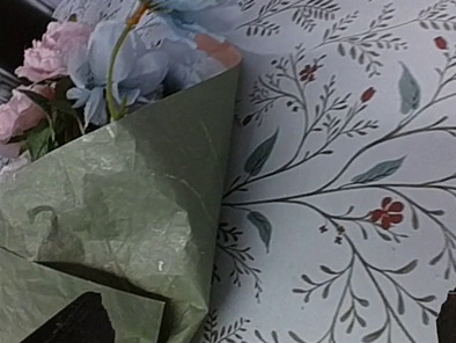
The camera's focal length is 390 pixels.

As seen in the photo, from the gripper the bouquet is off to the left.
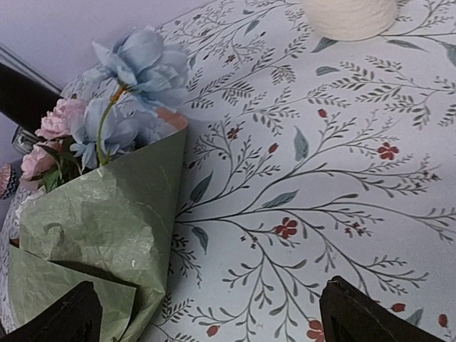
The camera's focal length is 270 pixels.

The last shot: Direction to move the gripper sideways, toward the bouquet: left.
